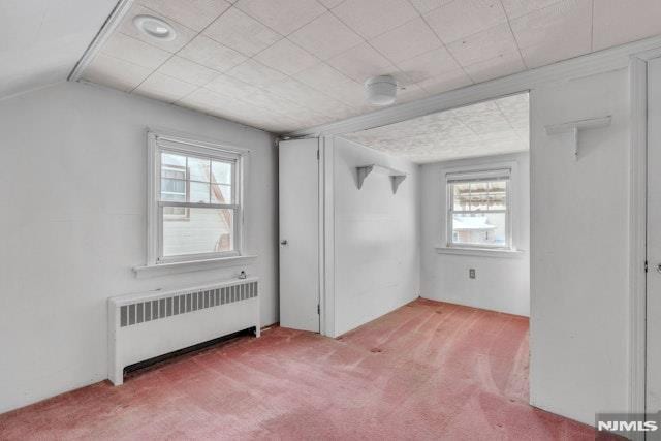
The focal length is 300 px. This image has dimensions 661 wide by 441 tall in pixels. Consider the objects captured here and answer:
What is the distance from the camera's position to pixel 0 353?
78.6 inches

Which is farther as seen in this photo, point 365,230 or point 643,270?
point 365,230

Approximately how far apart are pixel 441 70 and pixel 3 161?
3.04 m

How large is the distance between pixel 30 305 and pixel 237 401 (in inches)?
62.5

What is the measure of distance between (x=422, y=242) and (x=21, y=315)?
4784 mm

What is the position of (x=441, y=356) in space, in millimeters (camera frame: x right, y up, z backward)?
(1057, -1298, -2881)

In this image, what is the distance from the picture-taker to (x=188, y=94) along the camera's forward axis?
101 inches

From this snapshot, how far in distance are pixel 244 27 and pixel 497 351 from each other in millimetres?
3450

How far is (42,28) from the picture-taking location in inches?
53.4

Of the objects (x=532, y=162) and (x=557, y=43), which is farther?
(x=532, y=162)

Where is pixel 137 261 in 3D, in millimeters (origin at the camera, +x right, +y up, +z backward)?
(-1666, -357, -2617)

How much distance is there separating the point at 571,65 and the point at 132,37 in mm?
2718

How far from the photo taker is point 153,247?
2674 mm

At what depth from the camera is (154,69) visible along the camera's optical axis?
84.6 inches

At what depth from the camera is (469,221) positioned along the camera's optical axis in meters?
4.68

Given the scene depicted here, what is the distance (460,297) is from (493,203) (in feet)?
4.95

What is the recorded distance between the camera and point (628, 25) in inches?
63.2

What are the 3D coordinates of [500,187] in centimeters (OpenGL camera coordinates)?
(245, 48, -437)

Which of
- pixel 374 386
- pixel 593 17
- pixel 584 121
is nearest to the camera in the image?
pixel 593 17

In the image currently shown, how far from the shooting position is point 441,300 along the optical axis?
16.0 ft

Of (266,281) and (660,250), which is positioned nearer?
(660,250)

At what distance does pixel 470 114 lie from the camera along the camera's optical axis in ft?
8.96

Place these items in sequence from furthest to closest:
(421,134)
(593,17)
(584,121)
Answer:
(421,134) → (584,121) → (593,17)
